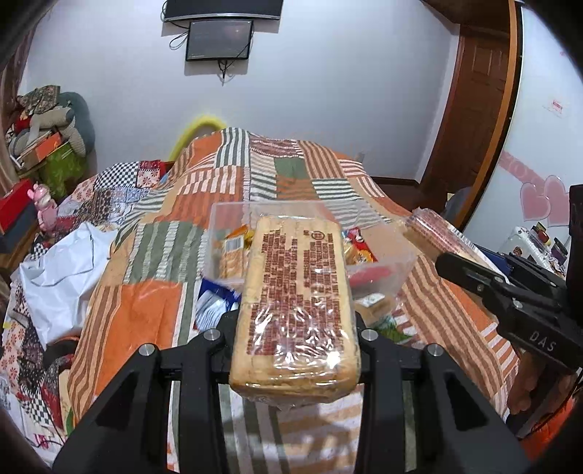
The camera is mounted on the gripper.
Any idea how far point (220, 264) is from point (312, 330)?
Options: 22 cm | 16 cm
22 cm
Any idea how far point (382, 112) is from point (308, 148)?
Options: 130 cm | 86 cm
130 cm
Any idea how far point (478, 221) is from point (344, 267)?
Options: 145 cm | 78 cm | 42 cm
145 cm
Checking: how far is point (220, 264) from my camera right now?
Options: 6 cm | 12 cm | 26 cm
26 cm
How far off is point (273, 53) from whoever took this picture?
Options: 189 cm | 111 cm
111 cm
